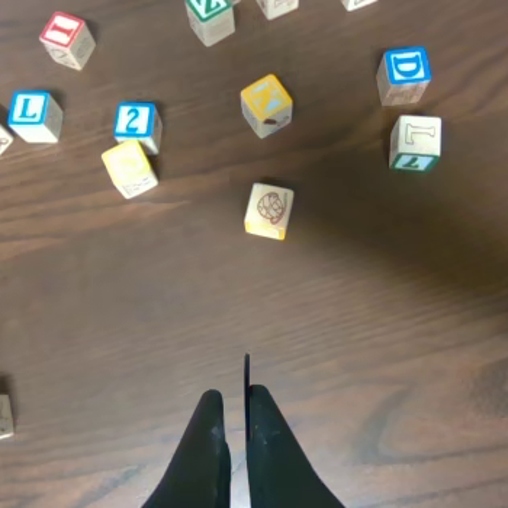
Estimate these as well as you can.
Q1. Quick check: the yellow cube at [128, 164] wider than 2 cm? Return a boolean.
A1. True

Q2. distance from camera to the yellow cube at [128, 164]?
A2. Approximately 35.4 cm

